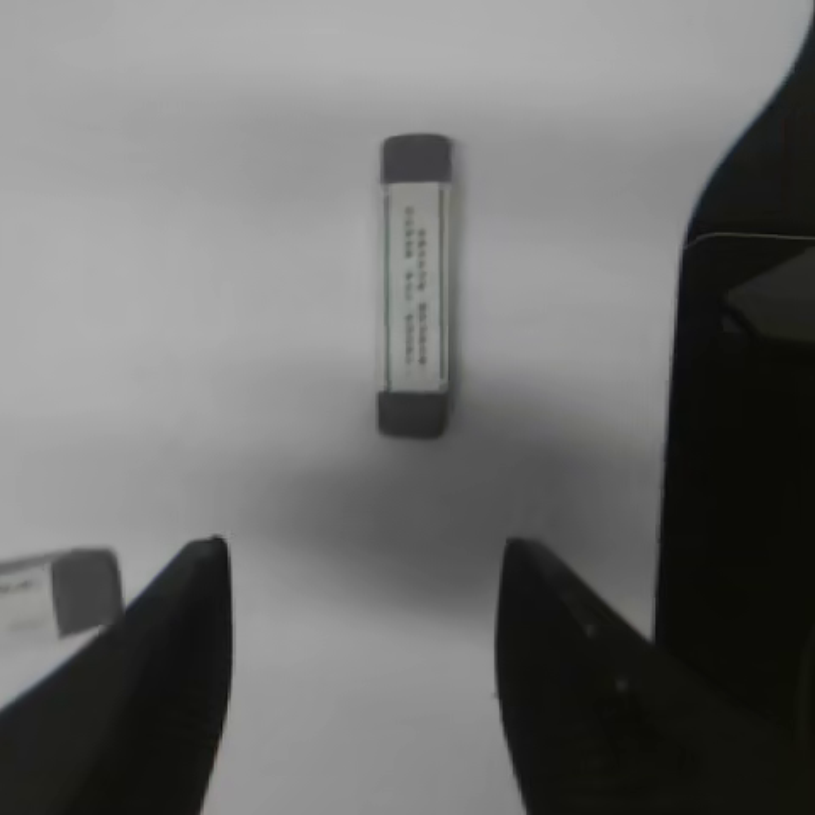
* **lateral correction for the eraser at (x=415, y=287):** Right
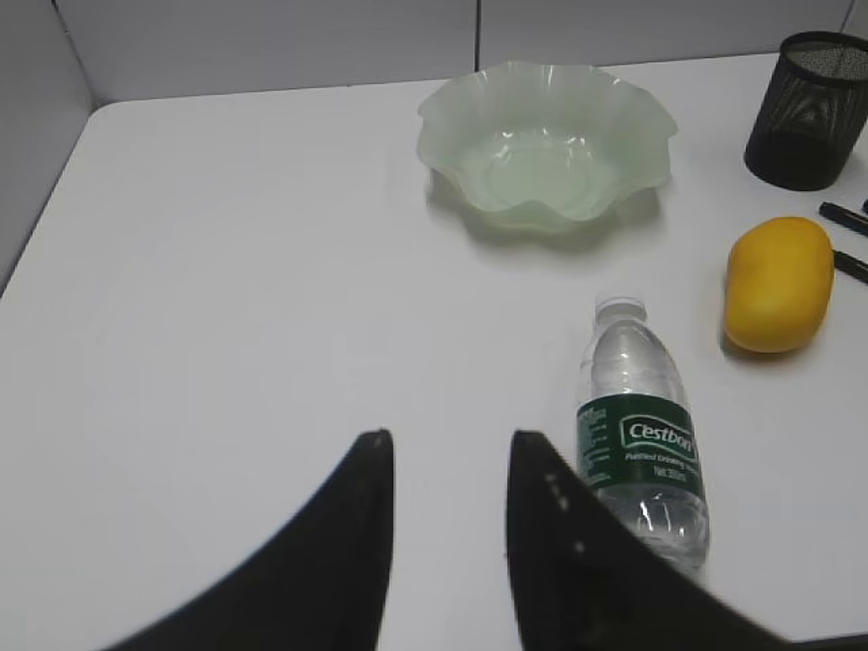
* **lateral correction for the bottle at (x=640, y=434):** Right
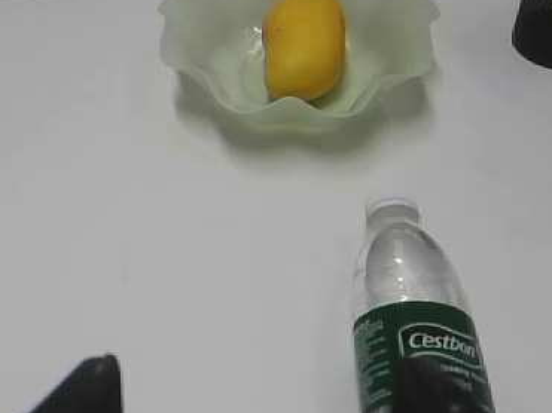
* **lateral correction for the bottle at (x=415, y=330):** Right
